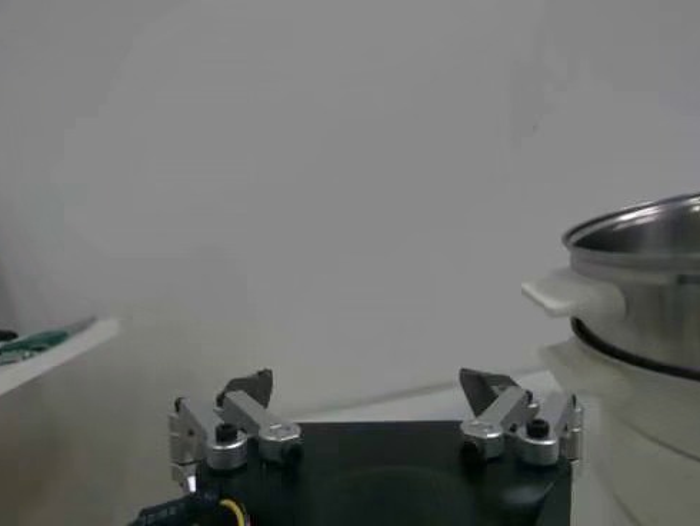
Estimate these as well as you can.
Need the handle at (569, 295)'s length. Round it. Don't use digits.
Eight centimetres.
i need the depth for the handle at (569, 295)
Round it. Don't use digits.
Thirty-two centimetres.
